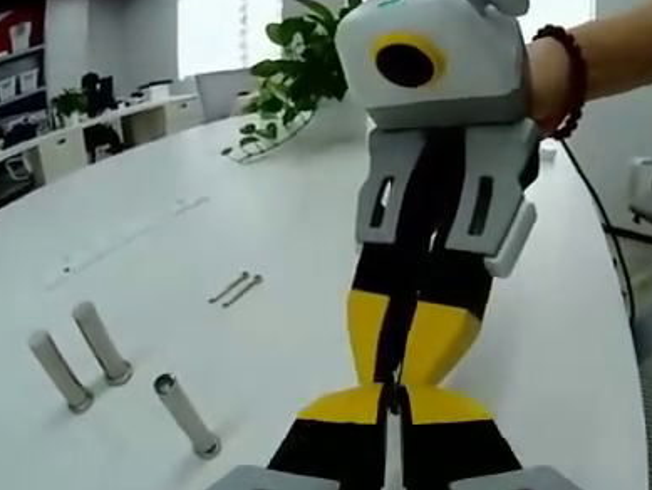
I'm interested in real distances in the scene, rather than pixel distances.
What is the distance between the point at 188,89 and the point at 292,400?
4258mm

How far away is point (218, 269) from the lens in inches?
14.21

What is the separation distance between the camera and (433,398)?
0.312 ft

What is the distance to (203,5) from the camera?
323.1cm

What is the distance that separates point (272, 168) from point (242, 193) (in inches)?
5.04

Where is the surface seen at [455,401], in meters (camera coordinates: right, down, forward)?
(0.036, 0.046, 0.091)

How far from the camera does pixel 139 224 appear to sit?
47.3 cm

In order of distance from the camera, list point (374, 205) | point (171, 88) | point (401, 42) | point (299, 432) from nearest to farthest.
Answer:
1. point (299, 432)
2. point (401, 42)
3. point (374, 205)
4. point (171, 88)

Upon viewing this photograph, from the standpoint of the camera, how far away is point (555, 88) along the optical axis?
151 millimetres

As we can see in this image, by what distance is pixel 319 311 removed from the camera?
0.30 metres

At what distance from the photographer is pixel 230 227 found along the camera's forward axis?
17.53 inches

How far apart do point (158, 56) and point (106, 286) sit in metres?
4.84

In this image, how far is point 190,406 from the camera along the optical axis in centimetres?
16.4

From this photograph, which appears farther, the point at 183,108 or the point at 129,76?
the point at 129,76

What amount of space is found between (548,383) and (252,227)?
1.198ft

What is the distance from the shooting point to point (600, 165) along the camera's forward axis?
5.903 ft

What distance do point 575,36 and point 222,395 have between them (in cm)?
33.1

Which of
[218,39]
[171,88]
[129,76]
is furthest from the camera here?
[129,76]

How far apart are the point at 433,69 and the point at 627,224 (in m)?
2.64

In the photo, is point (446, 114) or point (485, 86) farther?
point (446, 114)

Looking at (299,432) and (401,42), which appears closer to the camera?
(299,432)

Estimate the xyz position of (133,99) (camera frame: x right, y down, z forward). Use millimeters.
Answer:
(-2098, -1461, 3133)

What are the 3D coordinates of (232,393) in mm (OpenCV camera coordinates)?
(-67, 100, 223)
